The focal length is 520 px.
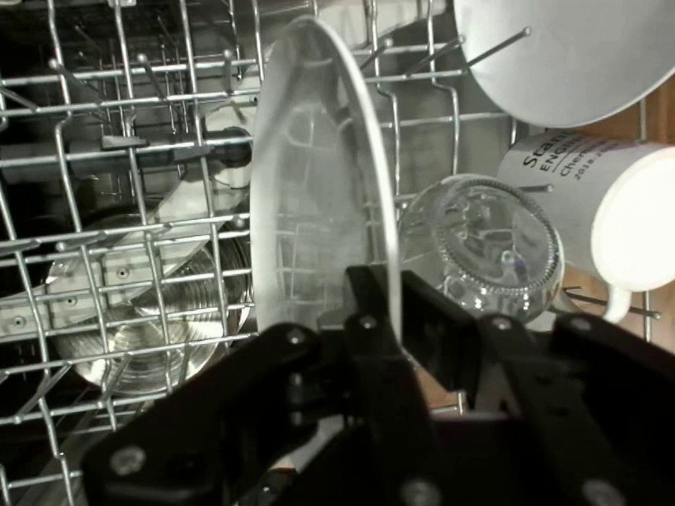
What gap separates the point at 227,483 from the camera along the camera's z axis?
9.1cm

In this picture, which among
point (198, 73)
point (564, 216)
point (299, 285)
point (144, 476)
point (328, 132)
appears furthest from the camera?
point (198, 73)

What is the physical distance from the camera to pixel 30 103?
31.3cm

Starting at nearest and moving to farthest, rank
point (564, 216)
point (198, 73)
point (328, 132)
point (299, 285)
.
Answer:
point (328, 132)
point (299, 285)
point (564, 216)
point (198, 73)

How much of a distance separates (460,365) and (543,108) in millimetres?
249

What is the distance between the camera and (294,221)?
0.256 meters

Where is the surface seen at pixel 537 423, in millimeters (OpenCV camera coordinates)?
(33, 28, 88)

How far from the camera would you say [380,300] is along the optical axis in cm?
14.7

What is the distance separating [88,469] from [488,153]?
33.9 centimetres

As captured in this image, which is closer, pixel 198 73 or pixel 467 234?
pixel 467 234

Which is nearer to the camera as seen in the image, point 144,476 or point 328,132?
point 144,476

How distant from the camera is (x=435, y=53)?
1.142 feet

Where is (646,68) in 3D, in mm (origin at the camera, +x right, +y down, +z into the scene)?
(147, -89, 260)

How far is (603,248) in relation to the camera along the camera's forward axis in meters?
0.286

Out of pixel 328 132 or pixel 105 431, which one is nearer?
pixel 328 132

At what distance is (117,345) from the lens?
1.201 feet

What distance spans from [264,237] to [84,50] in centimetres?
19.1

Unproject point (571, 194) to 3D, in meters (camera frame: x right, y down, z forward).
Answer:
(0.130, -0.033, 0.298)

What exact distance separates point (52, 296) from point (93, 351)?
0.188 feet

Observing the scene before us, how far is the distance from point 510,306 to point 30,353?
1.064 ft

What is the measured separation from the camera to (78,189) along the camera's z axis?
34.0 centimetres

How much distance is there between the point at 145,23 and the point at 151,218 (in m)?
0.135

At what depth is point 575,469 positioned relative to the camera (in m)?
0.077
